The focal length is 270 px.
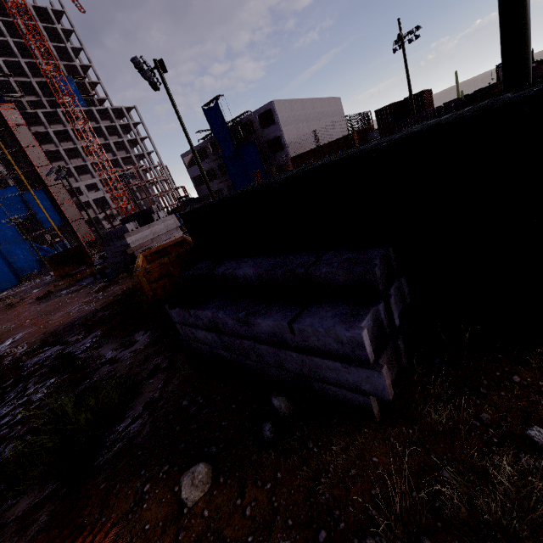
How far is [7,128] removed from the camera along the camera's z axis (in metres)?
54.7

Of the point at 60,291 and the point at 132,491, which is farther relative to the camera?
the point at 60,291

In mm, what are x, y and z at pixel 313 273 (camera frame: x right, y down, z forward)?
(519, 26, 3354)

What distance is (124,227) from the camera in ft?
56.3

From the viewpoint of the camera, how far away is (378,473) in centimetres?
247

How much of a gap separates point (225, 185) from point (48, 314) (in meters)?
42.1

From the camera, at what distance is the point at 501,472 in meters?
2.07

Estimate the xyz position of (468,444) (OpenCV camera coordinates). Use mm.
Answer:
(1795, 1571, 2471)

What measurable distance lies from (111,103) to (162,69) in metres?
76.3

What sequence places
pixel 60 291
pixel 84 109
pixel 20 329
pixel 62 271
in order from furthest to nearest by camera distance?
1. pixel 84 109
2. pixel 62 271
3. pixel 60 291
4. pixel 20 329

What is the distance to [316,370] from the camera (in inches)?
124

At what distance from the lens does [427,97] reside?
36.5 meters

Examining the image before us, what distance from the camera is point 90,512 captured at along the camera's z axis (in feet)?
10.1

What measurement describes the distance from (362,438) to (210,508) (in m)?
1.66

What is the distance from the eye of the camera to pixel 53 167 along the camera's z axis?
95.4ft

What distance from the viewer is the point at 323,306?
3211 millimetres

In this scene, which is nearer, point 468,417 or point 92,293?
point 468,417

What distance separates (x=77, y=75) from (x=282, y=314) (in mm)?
103579

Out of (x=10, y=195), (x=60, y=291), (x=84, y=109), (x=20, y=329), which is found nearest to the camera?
(x=20, y=329)

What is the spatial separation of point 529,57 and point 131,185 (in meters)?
79.6

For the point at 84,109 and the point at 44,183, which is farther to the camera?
the point at 84,109

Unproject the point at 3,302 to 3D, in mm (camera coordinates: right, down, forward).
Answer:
(-29855, 3454, 30281)

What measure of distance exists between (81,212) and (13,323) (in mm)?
63826
